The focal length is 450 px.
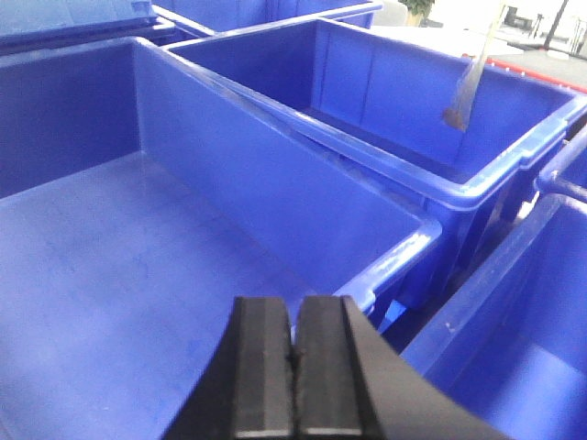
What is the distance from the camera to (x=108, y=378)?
380 millimetres

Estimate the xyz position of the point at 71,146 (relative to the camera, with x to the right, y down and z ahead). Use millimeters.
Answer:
(-281, -75, 580)

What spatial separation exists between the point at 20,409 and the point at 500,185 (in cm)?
43.2

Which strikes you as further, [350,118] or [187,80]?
[350,118]

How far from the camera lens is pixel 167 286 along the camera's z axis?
0.466m

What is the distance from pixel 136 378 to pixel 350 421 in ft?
1.169

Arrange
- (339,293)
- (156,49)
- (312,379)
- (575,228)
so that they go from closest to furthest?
(312,379), (339,293), (575,228), (156,49)

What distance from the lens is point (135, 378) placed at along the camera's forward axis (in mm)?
383

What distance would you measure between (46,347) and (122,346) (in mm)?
64

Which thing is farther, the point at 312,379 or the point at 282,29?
the point at 282,29

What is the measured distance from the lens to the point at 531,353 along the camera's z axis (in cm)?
46.1

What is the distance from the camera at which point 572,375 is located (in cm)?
44.1

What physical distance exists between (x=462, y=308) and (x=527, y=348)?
8.66 inches

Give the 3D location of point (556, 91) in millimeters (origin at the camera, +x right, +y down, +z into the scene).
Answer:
(336, -146, 584)

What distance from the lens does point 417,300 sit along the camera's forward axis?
44.1 centimetres

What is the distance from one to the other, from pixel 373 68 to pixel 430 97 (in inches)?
4.50

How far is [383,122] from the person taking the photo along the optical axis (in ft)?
2.563

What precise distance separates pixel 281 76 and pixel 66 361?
0.588 metres

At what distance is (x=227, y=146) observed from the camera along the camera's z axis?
0.508 m

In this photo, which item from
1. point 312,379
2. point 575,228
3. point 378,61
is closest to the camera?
point 312,379

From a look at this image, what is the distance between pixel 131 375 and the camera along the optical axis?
1.262 feet

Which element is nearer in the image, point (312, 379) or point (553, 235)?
point (312, 379)

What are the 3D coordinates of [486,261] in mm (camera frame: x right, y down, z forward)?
(153, 45, 361)
